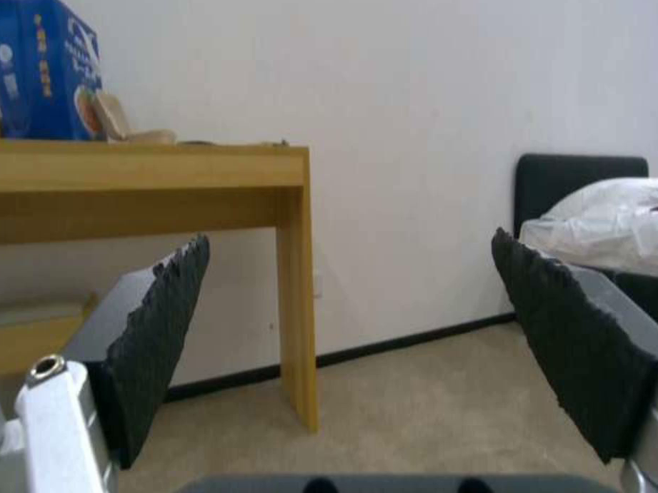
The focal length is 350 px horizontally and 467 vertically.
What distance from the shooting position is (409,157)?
1.968 metres

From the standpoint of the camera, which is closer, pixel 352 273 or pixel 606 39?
pixel 352 273

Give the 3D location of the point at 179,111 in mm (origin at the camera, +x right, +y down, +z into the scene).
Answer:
(-647, -438, 1497)

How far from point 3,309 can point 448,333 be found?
2.059 meters

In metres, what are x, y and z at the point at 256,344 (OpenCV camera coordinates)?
(-0.355, 0.359, 1.681)

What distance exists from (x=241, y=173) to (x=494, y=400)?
1226mm

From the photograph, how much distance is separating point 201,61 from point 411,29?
1.124 meters

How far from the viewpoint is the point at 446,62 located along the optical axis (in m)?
2.027

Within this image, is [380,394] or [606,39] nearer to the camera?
[380,394]

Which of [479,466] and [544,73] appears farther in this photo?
[544,73]

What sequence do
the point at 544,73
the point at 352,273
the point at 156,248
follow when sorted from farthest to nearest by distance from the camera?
the point at 544,73
the point at 352,273
the point at 156,248

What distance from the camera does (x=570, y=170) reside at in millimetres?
2395

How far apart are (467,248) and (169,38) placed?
5.948ft

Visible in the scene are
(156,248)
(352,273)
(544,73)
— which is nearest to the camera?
(156,248)

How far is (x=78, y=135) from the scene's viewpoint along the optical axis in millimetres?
1045

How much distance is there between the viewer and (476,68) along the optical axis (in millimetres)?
2116

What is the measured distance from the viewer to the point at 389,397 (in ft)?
4.934

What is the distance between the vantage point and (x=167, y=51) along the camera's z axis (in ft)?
4.810

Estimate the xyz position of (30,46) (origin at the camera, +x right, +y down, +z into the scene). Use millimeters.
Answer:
(-867, -437, 998)

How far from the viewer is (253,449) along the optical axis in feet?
3.971

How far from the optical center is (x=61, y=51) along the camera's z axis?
3.286ft

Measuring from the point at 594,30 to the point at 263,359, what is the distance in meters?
2.829

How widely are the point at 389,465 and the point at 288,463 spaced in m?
0.330
